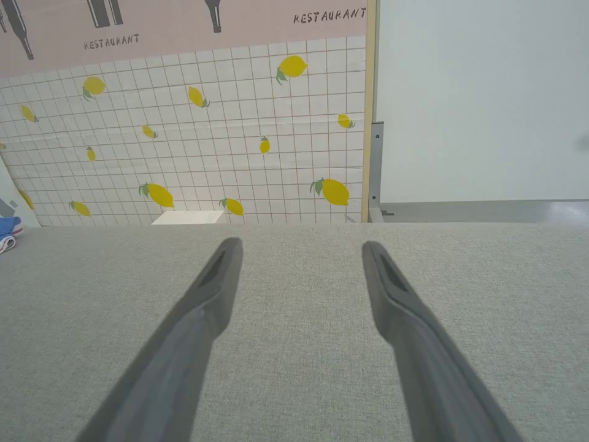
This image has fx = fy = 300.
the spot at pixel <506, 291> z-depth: 0.28 m.
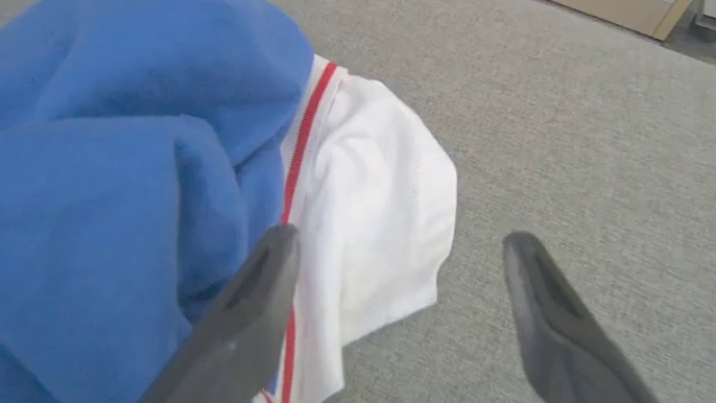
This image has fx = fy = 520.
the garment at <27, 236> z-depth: 0.10 m.
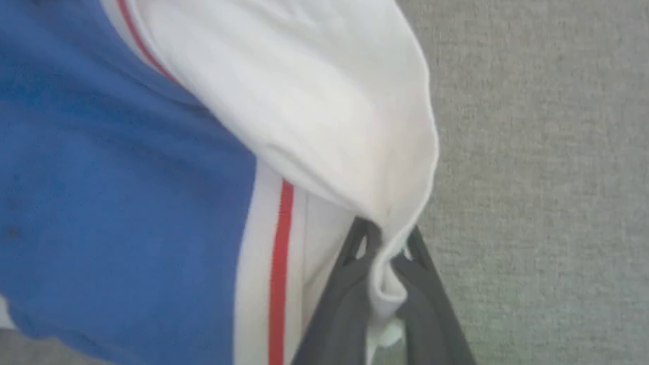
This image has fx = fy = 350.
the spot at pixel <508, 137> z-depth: 0.10 m.
